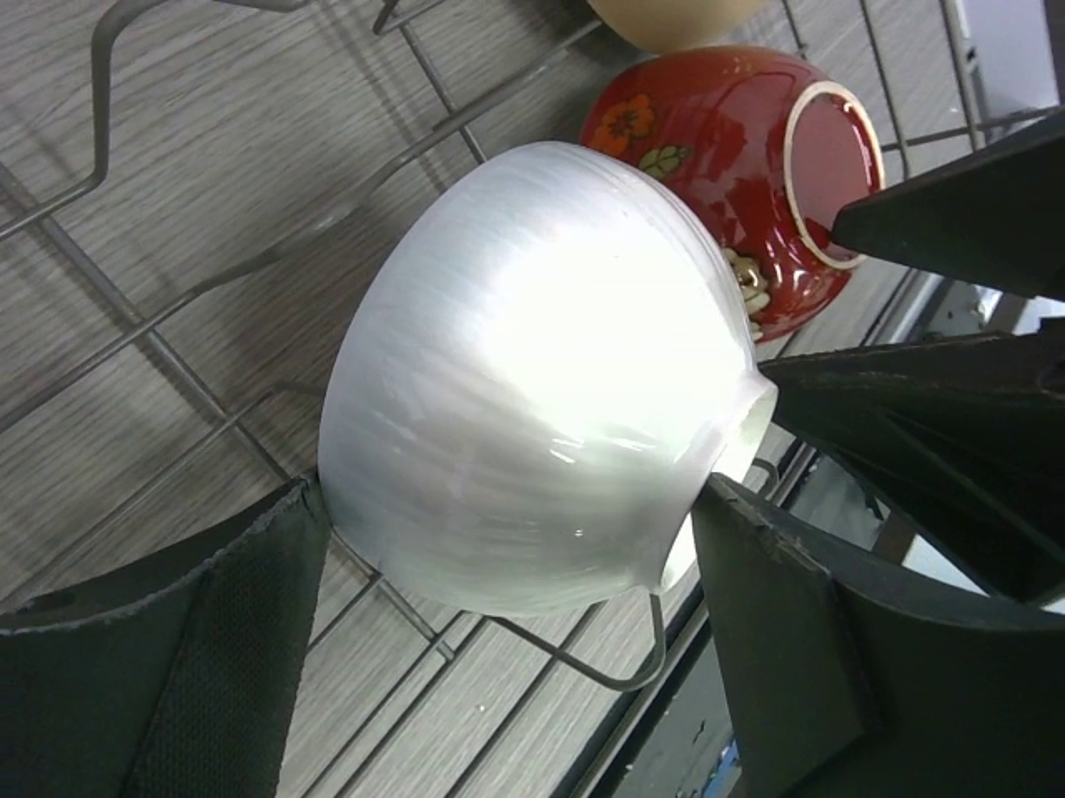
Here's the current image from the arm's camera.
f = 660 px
Pick the farther one: the dark red bowl seen at column 762, row 145 or the white bowl seen at column 544, row 381. Answer: dark red bowl
Can you tell how far the dish rack seen at column 157, row 344 is from the camera (millimetres)? Just the number. Answer: 167
How much distance separates the camera from the beige bowl seen at column 659, row 25 (millimetres)? Just the number. Answer: 209
With the gripper opened to 50 millimeters, will the white bowl seen at column 544, row 381 fit between the fingers? Answer: no
